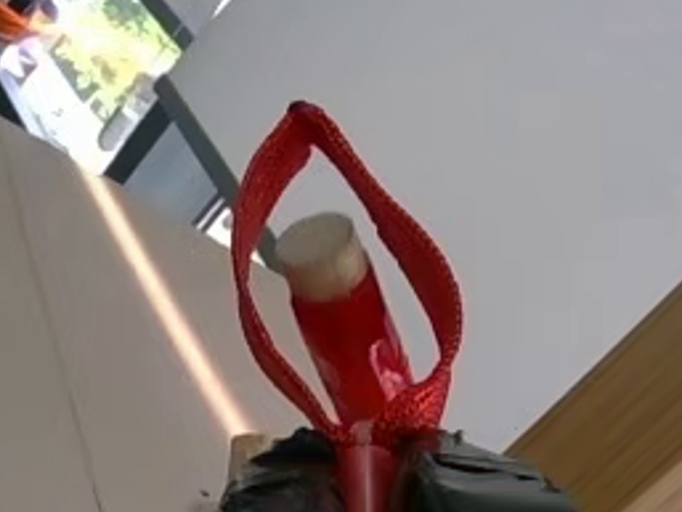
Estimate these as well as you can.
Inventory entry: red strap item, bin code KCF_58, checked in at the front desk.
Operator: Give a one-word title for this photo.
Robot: Loop
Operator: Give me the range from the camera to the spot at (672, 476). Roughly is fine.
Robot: ~12 centimeters
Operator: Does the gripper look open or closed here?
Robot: Closed on something red
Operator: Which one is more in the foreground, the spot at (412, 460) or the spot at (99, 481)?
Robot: the spot at (412, 460)
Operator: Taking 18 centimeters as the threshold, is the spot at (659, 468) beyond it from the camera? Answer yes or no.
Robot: no
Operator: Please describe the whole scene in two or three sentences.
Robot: A red fabric loop stands up in front of the camera, around a red rod-like piece with a pale, blunt end. Dark gripper tips are at the bottom edge, with plain pale grey and beige surfaces behind. A bright view with greenery shows in the top left corner, and there is a wood-coloured surface at the lower right.
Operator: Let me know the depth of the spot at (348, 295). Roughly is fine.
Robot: ~10 centimeters
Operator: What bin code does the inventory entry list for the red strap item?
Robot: The bin code listed is KCF_58.
